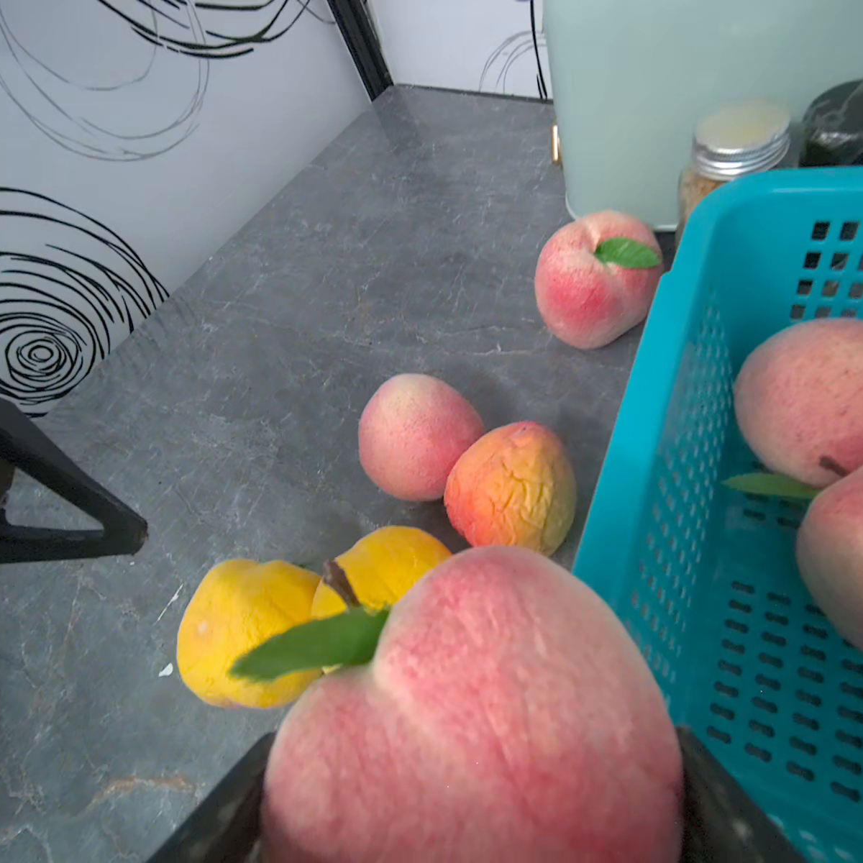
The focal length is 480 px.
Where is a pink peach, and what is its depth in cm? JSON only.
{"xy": [472, 710], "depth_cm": 7.1}
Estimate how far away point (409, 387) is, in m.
0.28
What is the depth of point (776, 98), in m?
0.26
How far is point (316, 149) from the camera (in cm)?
67.4
